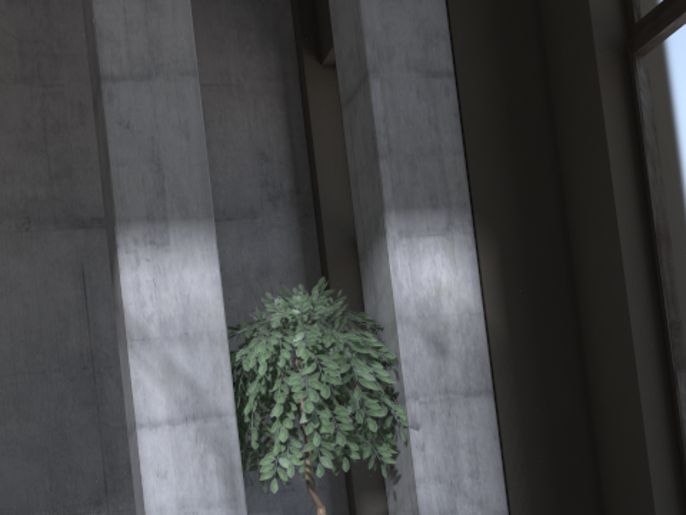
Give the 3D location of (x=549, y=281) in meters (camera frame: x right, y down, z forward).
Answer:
(0.94, 0.11, 5.65)

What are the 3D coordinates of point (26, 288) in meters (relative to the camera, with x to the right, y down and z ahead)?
(-2.08, 0.22, 8.48)

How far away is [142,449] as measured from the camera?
5.08 m

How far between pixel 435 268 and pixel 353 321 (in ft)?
1.43

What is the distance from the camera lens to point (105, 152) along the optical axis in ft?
17.8

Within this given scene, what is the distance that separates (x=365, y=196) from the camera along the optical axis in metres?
5.82

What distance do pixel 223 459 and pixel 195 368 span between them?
1.30ft

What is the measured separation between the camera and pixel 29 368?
837cm

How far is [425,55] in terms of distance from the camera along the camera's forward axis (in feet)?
18.8

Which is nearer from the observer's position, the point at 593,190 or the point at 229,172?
the point at 593,190

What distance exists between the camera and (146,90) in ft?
17.7

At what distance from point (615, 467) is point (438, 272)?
1154 millimetres

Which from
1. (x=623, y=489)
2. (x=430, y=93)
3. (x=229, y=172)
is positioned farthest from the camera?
(x=229, y=172)

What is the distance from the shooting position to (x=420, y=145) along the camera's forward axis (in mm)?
5644

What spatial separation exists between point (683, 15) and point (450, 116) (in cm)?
118

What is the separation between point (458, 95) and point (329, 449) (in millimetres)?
1723

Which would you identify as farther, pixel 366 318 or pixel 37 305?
pixel 37 305

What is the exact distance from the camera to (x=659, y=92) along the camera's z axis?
5255mm

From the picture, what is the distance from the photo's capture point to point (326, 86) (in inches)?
358

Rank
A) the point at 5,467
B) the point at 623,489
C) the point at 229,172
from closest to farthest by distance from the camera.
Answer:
the point at 623,489, the point at 5,467, the point at 229,172

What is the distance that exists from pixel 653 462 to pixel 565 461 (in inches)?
21.0

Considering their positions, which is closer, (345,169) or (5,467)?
(5,467)

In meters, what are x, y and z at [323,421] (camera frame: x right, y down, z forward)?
(-0.08, 0.68, 5.21)
